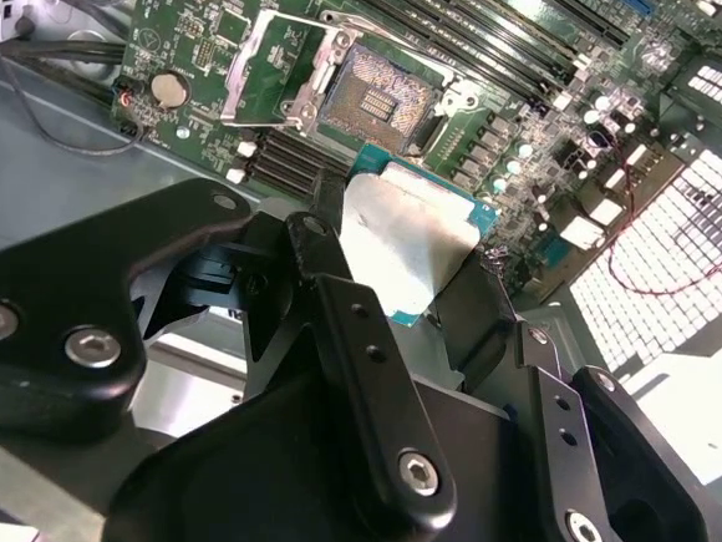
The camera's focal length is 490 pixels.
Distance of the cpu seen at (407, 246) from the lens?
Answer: about 0.143 metres
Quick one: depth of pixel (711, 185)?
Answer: about 0.252 metres
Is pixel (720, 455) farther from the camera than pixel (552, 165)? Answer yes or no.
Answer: yes
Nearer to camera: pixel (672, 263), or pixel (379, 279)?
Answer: pixel (379, 279)
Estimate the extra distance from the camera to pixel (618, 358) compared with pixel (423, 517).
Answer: about 0.204 metres
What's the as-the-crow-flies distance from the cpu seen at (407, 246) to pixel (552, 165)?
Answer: about 0.209 metres
